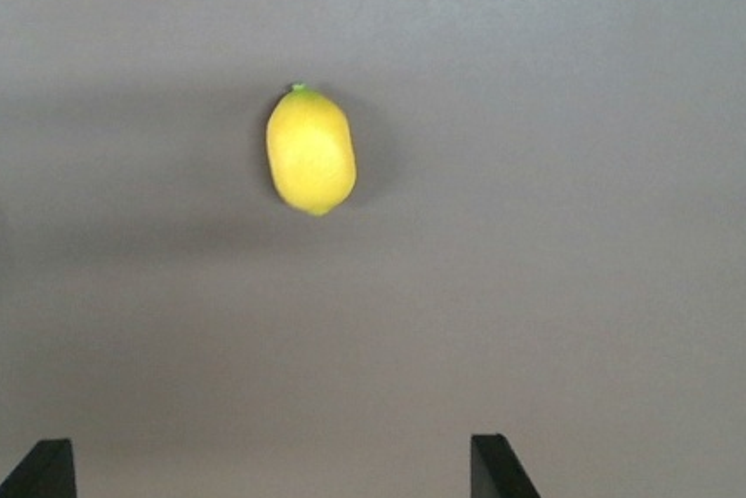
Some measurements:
Input: I'd like to know the width of the lemon.
Options: 3.6 cm | 5.7 cm
Output: 5.7 cm
Input: Distance of the lemon from the lens?
Options: 71.0 cm | 28.7 cm | 45.1 cm
Output: 45.1 cm
Input: Next: overall length of the lemon.
Options: 9.3 cm | 4.8 cm
Output: 9.3 cm
